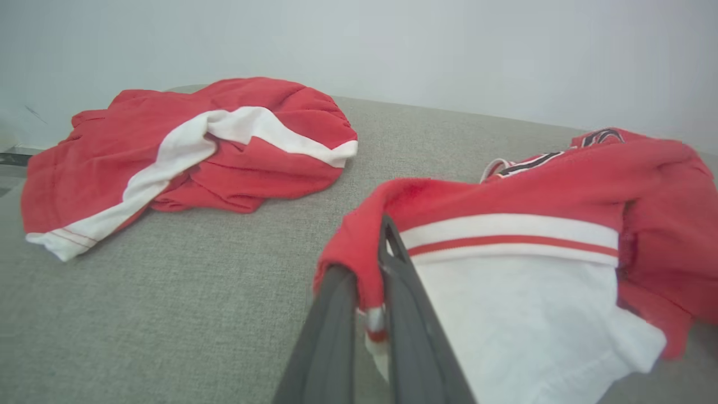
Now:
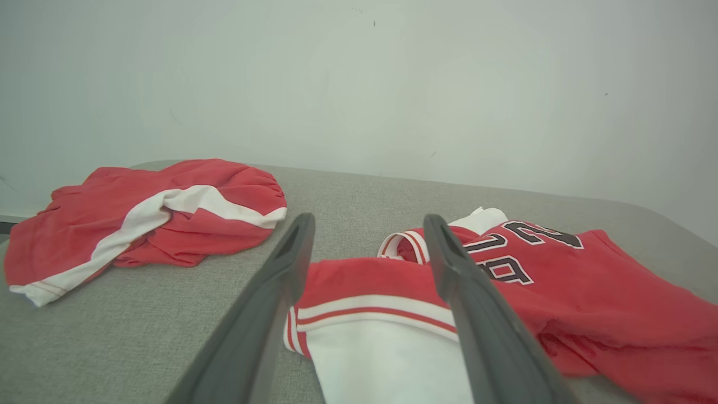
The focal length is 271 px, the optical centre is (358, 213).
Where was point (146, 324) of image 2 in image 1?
[200, 286]
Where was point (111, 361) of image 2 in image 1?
[162, 336]
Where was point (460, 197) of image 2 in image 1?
[553, 138]
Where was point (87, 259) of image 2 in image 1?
[119, 200]
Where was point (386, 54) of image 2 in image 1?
out of view
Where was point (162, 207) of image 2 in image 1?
[206, 134]
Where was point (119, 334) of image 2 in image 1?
[168, 299]
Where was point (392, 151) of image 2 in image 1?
[456, 81]
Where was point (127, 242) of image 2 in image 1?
[165, 180]
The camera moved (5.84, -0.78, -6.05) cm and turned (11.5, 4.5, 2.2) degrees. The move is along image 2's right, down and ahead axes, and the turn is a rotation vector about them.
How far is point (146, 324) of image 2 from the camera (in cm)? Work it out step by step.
In image 1: (200, 286)
Lens distortion: too large to triangulate
Depth by eye ≈ 19.4 cm
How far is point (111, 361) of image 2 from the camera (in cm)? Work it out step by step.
In image 1: (162, 336)
Lens distortion: too large to triangulate
Depth by eye ≈ 17.1 cm
